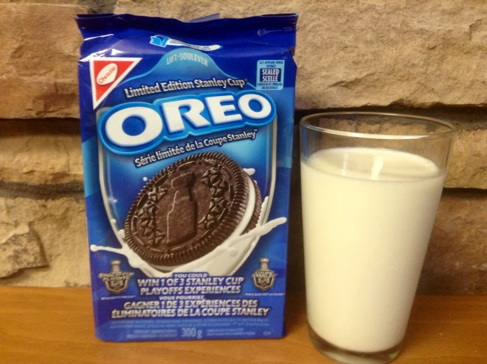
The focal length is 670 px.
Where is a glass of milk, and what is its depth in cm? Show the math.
Pixel: (368, 225)
Edges: (352, 363), (380, 114)
Size in the image = sqrt((380 - 352)^2 + (363 - 114)^2) = 251 px
True size: about 14.5 cm
Depth = focal length * true size / size in the image = 670 * 14.5 / 251 = 38.7 cm
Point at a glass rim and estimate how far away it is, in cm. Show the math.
Pixel: (378, 136)
Edges: (299, 122), (456, 130)
Size in the image = sqrt((456 - 299)^2 + (130 - 122)^2) = 157 px
True size: about 9.2 cm
Depth = focal length * true size / size in the image = 670 * 9.2 / 157 = 39.3 cm
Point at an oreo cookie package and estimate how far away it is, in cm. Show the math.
Pixel: (187, 174)
Edges: (187, 24), (189, 338)
Size in the image = sqrt((189 - 187)^2 + (338 - 24)^2) = 314 px
True size: about 18.7 cm
Depth = focal length * true size / size in the image = 670 * 18.7 / 314 = 39.9 cm
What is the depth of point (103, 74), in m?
0.378
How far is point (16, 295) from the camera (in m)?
0.461
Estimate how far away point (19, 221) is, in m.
0.467
